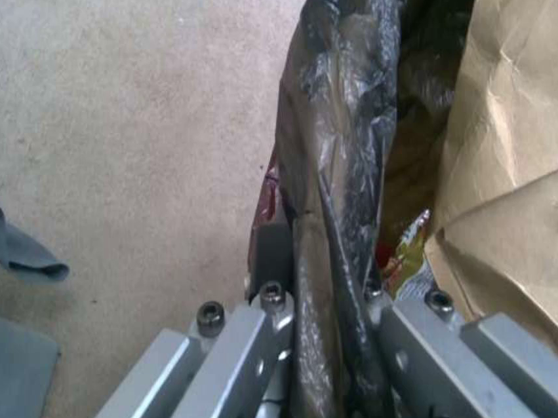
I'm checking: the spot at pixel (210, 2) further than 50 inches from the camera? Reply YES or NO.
NO.
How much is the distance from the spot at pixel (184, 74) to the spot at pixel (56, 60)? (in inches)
Between the spot at pixel (184, 74) and the spot at pixel (56, 60), the distance is 8.0 inches.
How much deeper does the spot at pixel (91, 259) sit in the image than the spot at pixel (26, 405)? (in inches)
The front-to-back separation from the spot at pixel (26, 405) back to the spot at pixel (91, 259) is 3.1 inches.
